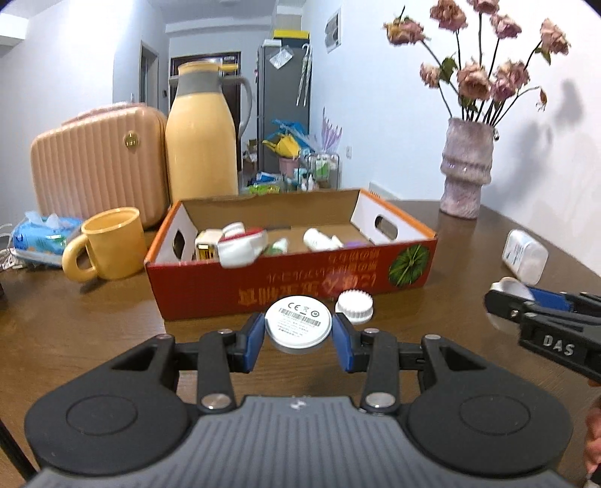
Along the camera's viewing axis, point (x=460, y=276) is 368 mm out.
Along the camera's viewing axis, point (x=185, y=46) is 3433 mm out.
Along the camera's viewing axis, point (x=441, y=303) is 311 mm out.
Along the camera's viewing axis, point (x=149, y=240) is 458 mm out.
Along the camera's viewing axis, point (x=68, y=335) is 230 mm out.
